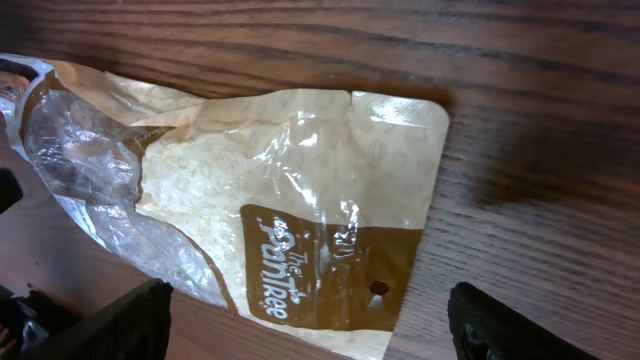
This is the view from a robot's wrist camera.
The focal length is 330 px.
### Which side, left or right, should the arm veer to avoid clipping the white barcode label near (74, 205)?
Right.

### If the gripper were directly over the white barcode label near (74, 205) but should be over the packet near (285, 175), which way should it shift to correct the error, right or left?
Right.

